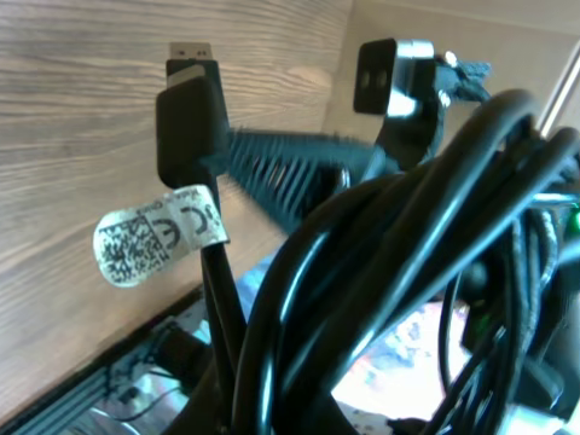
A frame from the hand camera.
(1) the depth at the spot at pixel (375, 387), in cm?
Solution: 113.9 centimetres or so.
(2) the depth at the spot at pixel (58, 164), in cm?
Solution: 34.7 centimetres or so.
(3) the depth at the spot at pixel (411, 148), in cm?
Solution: 22.4 centimetres or so.
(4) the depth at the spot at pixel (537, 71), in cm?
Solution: 75.6 centimetres or so.
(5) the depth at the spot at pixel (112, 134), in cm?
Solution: 39.2 centimetres or so.
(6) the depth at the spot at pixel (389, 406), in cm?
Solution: 113.6 centimetres or so.
